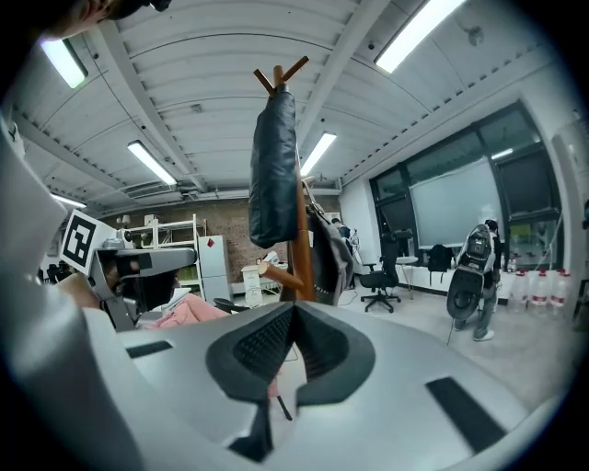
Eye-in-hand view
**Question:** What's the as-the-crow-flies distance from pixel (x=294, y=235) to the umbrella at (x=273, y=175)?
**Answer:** 8.1 cm

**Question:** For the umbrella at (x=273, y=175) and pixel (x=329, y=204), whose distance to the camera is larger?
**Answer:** Pixel (x=329, y=204)

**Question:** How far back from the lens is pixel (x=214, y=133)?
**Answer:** 148.0 cm

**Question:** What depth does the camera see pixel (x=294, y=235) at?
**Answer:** 18.4 cm

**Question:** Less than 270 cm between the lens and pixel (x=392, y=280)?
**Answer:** Yes

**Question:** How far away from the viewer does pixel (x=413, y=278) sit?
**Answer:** 195.2 cm

